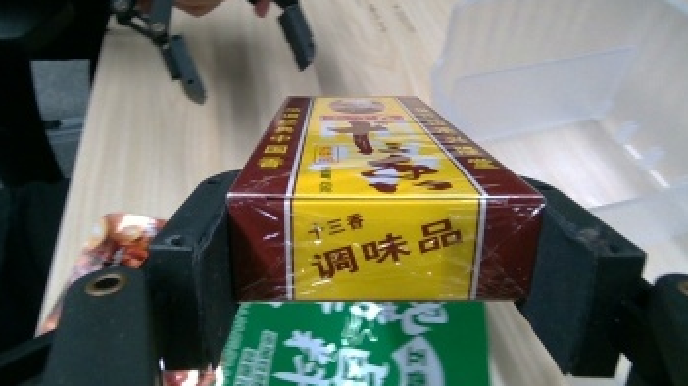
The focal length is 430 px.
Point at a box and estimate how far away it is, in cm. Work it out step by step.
Position in the image: (381, 212)
Edges: (228, 198), (541, 198)
Size in pixels = 541 − 228 = 313 px
Physical size ≈ 5.7 cm
Distance = focal length × physical size / size in pixels = 430 × 5.7 / 313 = 7.8 cm
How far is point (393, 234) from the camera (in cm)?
7.7
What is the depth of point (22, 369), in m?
0.062
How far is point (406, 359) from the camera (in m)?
0.205
